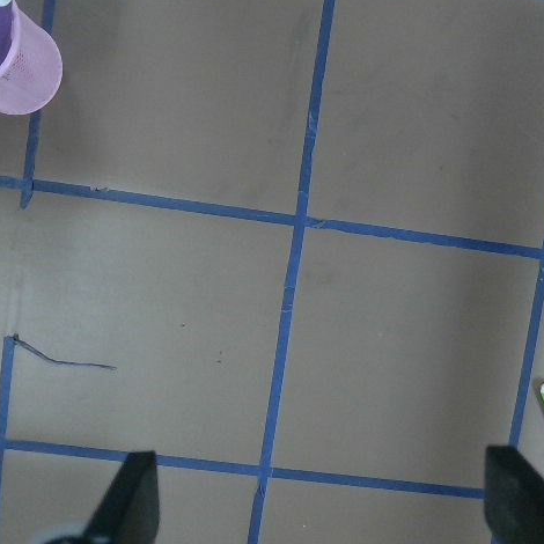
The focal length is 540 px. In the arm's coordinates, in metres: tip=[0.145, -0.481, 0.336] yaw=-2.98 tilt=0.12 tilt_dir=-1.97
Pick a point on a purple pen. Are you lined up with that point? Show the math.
Purple pen: pixel (4, 14)
Going straight down, the gripper lands at: (269, 324)
Gap right in the image ≈ -0.181 m
Gap up in the image ≈ 0.231 m
Image right, in the arm's axes = (cos(yaw), sin(yaw)) = (cos(-2.98), sin(-2.98)) = (-0.987, -0.161)
Image up, in the arm's axes = (-sin(yaw), cos(yaw)) = (0.161, -0.987)
Move = gap right * image right + gap up * image up = -0.181 * (-0.987, -0.161) + 0.231 * (0.161, -0.987) = (0.216, -0.199) m
Target = tip + move = (0.145, -0.481) + (0.216, -0.199) = (0.361, -0.680) m
Distance to move = sqrt(0.216^2 + (-0.199)^2) = 0.294 m
Lined up (within 0.02 m)? 0.294 >= 0.02, so no
